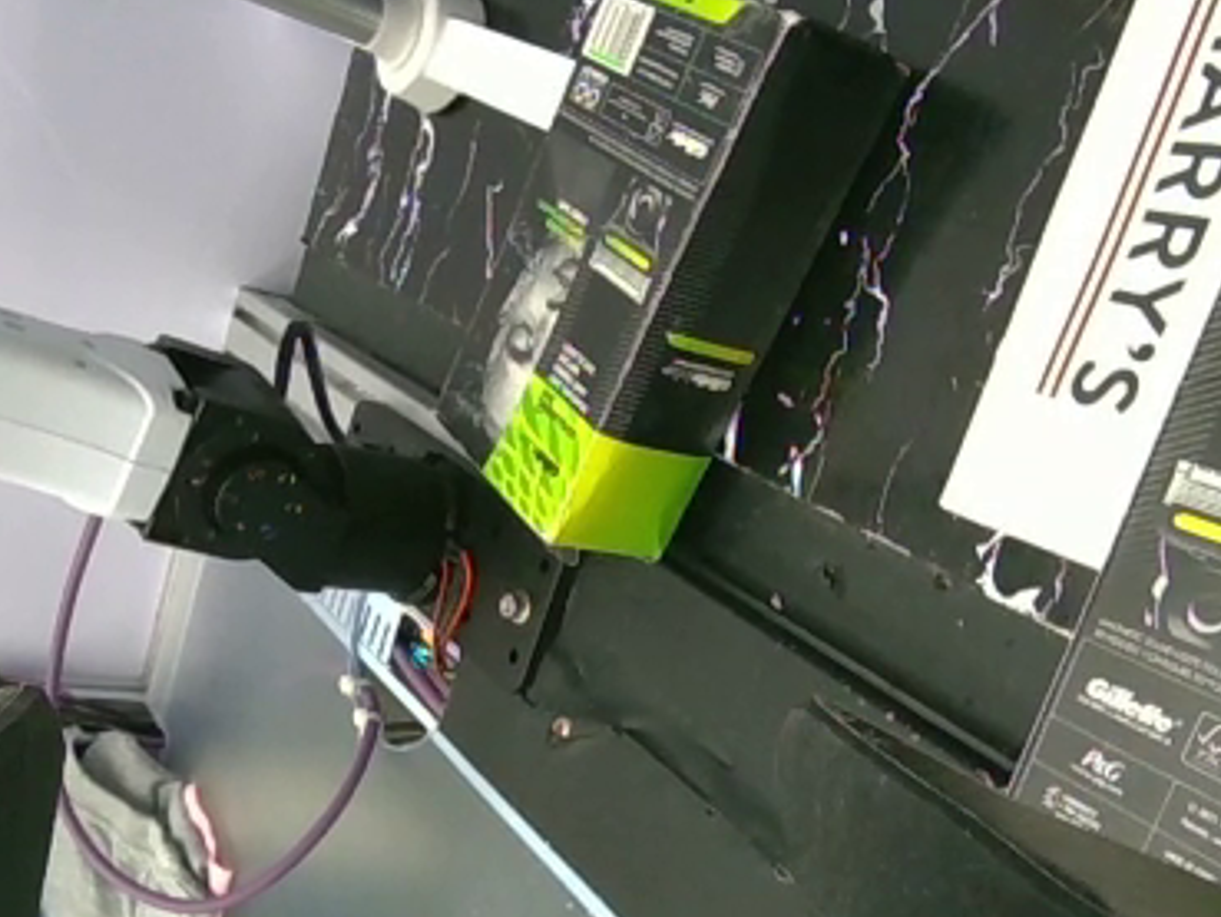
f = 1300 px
How far does the black-and-green box at (719, 120) extend at its longest (cm)? Probably 17.8 cm.
Quick one: depth of the black-and-green box at (719, 120) (cm)? It's roughly 38.9 cm from the lens.
